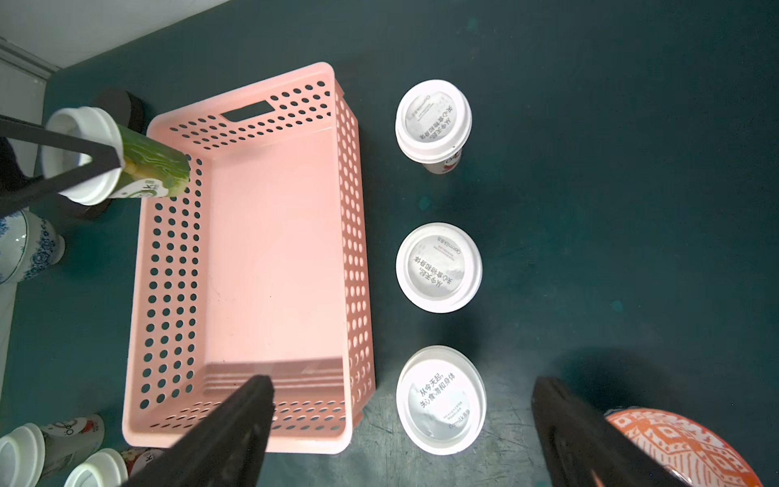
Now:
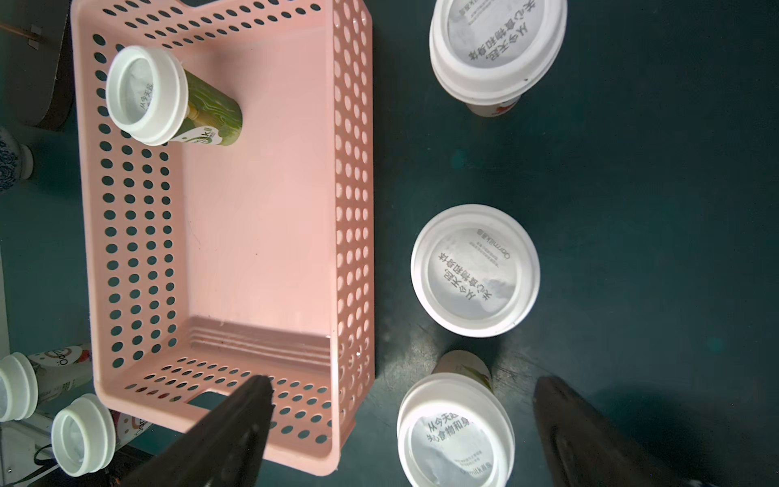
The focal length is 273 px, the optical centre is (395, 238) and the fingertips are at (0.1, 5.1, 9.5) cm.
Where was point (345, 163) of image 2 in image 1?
[346, 209]
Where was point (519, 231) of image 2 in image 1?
[464, 235]
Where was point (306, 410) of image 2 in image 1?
[319, 415]
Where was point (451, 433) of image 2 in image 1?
[438, 393]
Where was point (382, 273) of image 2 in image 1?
[376, 295]
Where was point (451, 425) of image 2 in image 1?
[437, 387]
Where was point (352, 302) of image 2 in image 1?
[355, 311]
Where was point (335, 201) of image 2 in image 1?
[341, 233]
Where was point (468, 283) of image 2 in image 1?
[437, 276]
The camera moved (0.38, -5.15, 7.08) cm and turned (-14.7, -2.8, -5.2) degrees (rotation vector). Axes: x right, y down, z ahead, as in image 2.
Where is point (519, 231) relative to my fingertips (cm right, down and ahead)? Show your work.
Same point in image 1: (464, 235)
Lens distortion: small
Corrected for the turn = (464, 235) rotated by (14.7, 2.8, 5.2) degrees = (484, 170)
Disparity in y = 170 - 231 = -61 px
Pixels from centre = 170 - 238 = -68 px
Depth = (focal length * move down - pixels from centre * move ahead) / disparity = (273 * (-5.15) - (-68) * 7.08) / (-61) = (-1405.95 - (-481.44)) / (-61) = -924.51 / (-61) = 15.2 cm
Right of the camera = (x - centre x) * depth / focal length = (519 - 395) * 15.2 / 273 = 6.9 cm
Down from the camera = (y - centre y) * depth / focal length = (231 - 238) * 15.2 / 273 = -0.4 cm
From the fingertips = (right, down, depth) - fingertips = (6.9, -0.4, 15.2) - (0.1, 5.1, 9.5) = (6.8, -5.5, 5.7) cm
If I closed now, would that point be between the fingertips? no
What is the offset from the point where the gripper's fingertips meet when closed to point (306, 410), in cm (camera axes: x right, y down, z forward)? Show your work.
Same point in image 1: (319, 415)
Lens distortion: small
Corrected for the turn = (319, 415) rotated by (14.7, 2.8, 5.2) degrees = (330, 321)
Disparity in y = 321 - 410 = -89 px
Pixels from centre = 321 - 238 = 83 px
Depth = (focal length * move down - pixels from centre * move ahead) / disparity = (273 * (-5.15) - 83 * 7.08) / (-89) = (-1405.95 - 587.64) / (-89) = -1993.59 / (-89) = 22.4 cm
Right of the camera: about -7.3 cm
Down from the camera: about 13.1 cm
From the fingertips = (right, down, depth) - fingertips = (-7.3, 13.1, 22.4) - (0.1, 5.1, 9.5) = (-7.4, 8.0, 12.9) cm
If I closed now, would that point be between the fingertips? no
